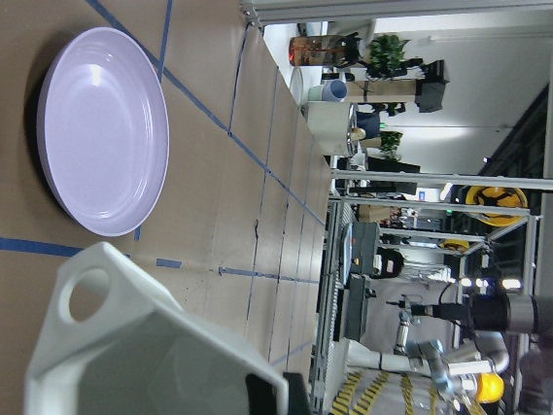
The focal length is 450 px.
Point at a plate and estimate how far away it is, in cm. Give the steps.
Pixel: (102, 121)
Edges: (103, 27), (103, 234)
Size in the image = 234 − 27 = 207 px
Physical size ≈ 19.0 cm
Distance from the camera = focal length × physical size ÷ size in the image = 450 × 19.0 ÷ 207 = 41.3 cm
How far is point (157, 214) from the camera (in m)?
0.579
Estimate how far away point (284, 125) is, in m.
1.114
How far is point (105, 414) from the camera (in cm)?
14.7
